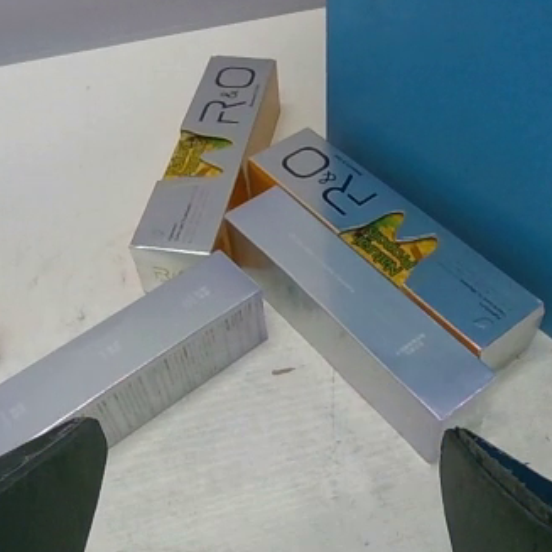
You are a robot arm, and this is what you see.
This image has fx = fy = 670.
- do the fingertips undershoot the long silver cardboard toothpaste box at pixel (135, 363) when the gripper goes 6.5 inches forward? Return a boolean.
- false
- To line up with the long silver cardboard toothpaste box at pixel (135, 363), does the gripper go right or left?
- left
